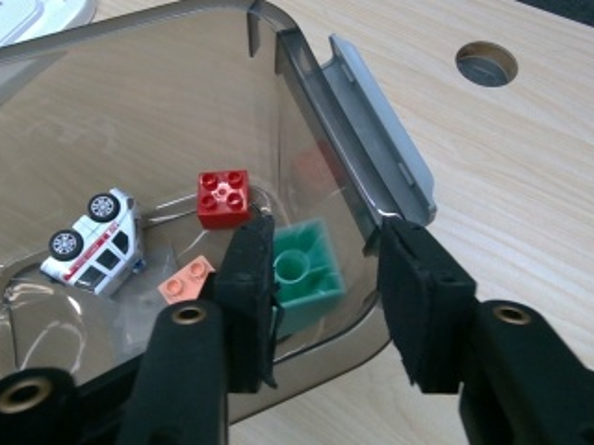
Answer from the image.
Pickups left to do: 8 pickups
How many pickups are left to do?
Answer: 8 pickups
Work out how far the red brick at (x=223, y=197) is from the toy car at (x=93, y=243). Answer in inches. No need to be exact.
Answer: about 3 inches
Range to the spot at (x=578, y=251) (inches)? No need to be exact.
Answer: about 10 inches
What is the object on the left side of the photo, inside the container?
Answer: It is a white toy car with red markings.
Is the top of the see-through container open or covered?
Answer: The top of the container is open.
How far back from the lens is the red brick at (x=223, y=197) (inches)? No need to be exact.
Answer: about 10 inches
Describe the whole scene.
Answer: A see-through plastic container sits on a pale wood-patterned table, holding a white toy car and a few toy bricks in red, salmon-pink and green. Black gripper fingers reach in from the bottom of the photo, with one on each side of the container's edge. There is a round hole in the table at the upper right.
